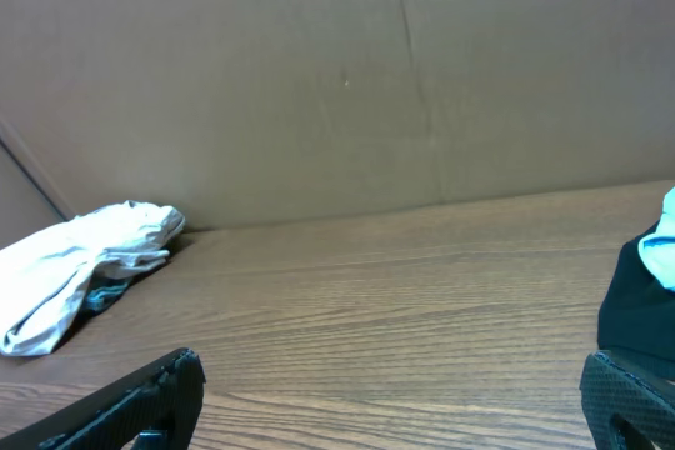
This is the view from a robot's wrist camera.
[INFO] fingertip-to-black fabric at (646,313) lateral offset (centimeters): 20.5 right
[INFO] the black fabric at (646,313) distance along gripper axis (centimeters): 19.6
